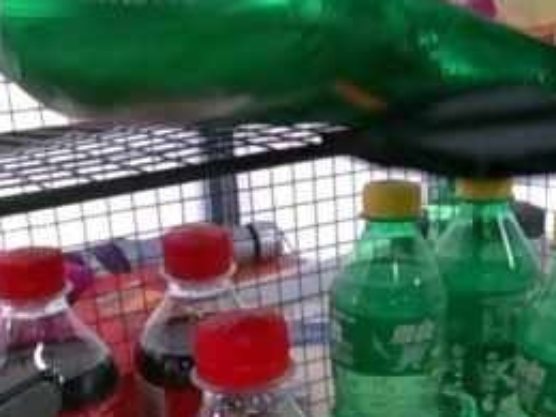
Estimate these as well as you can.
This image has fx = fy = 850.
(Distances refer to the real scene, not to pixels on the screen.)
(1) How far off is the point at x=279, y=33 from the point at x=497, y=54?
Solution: ~5 cm
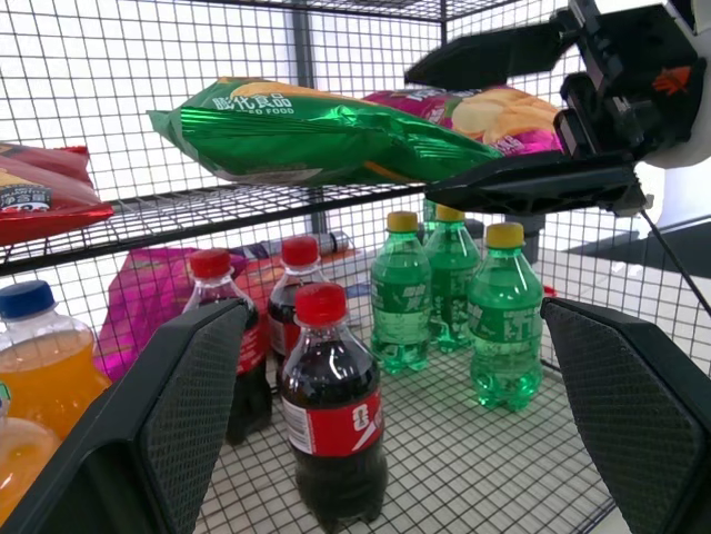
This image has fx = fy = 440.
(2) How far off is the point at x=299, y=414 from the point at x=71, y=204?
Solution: ~16 cm
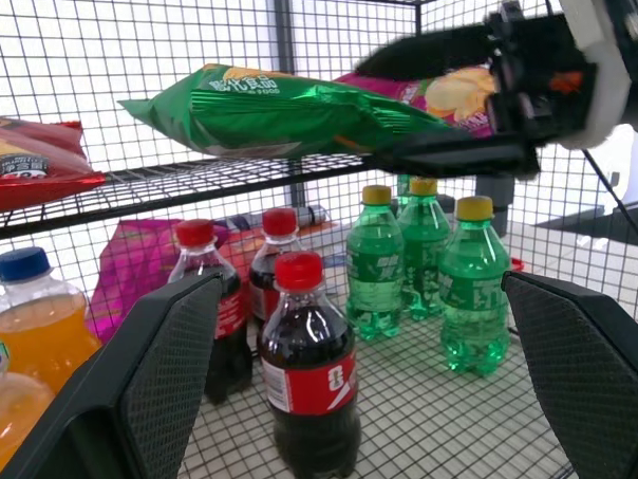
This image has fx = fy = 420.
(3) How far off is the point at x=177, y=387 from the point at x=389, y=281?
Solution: ~35 cm
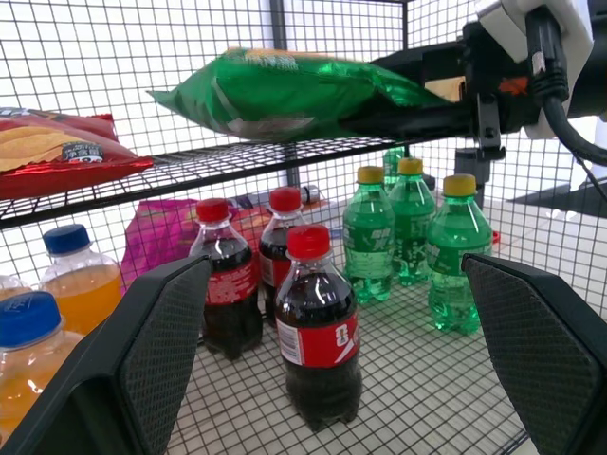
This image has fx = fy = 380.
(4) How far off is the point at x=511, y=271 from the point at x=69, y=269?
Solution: ~30 cm
